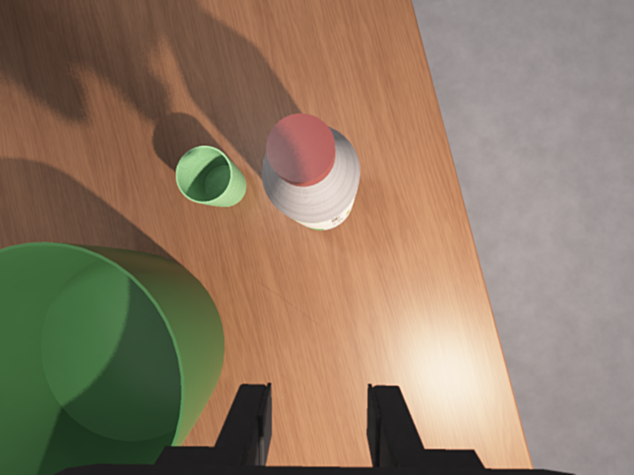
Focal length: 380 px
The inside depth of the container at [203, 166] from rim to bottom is 5.2 cm.
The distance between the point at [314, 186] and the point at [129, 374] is 27.7 cm.
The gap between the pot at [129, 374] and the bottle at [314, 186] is 9.8 cm.
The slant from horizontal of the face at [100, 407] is 0°.
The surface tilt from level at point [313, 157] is 0°.
